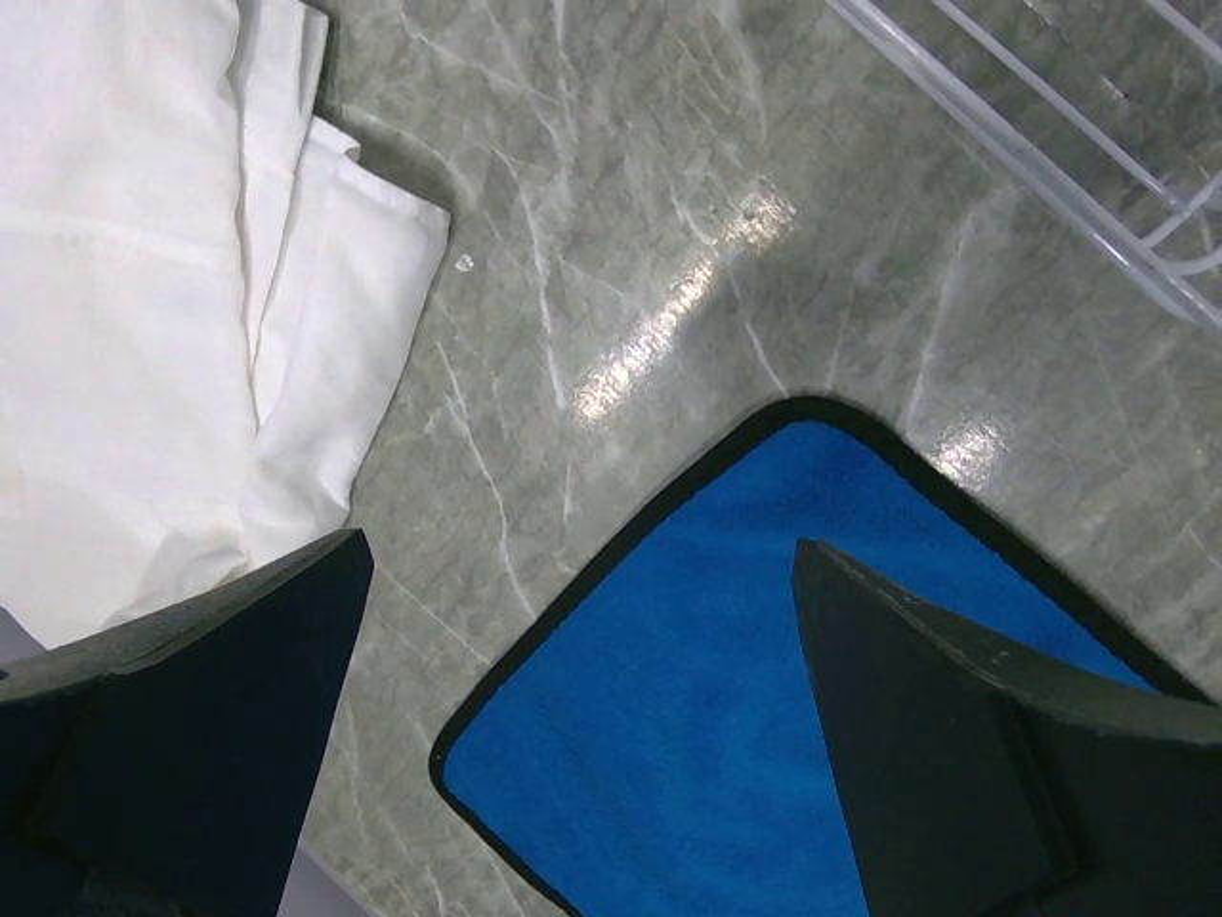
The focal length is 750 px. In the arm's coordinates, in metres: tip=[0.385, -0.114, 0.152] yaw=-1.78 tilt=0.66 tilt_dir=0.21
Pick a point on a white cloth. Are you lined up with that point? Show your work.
White cloth: at (155, 115)
Going straight down, the gripper lands at: (708, 410)
Offset right in the image ≈ -0.203 m
Offset up in the image ≈ 0.104 m
Image right, in the arm's axes = (cos(yaw), sin(yaw)) = (cos(-1.78), sin(-1.78)) = (-0.208, -0.978)
Image up, in the arm's axes = (-sin(yaw), cos(yaw)) = (0.978, -0.208)
Move = offset right × image right + offset up × image up = -0.203 × (-0.208, -0.978) + 0.104 × (0.978, -0.208) = (0.144, 0.177) m
New position = tip + move = (0.385, -0.114) + (0.144, 0.177) = (0.529, 0.063) m
Length of the move = √(0.144² + 0.177²) = 0.228 m
Lined up (within 0.02 m)? 0.228 ≥ 0.02, so no
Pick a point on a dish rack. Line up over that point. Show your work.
Dish rack: at (1186, 285)
Going straight down, the gripper lands at: (708, 410)
Offset right in the image ≈ 0.143 m
Offset up in the image ≈ 0.049 m
Image right, in the arm's axes = (cos(yaw), sin(yaw)) = (cos(-1.78), sin(-1.78)) = (-0.208, -0.978)
Image up, in the arm's axes = (-sin(yaw), cos(yaw)) = (0.978, -0.208)
Move = offset right × image right + offset up × image up = 0.143 × (-0.208, -0.978) + 0.049 × (0.978, -0.208) = (0.018, -0.150) m
New position = tip + move = (0.385, -0.114) + (0.018, -0.150) = (0.403, -0.264) m
Length of the move = √(0.018² + (-0.150)²) = 0.151 m
Already lined up (within 0.02 m)? 0.151 ≥ 0.02, so no
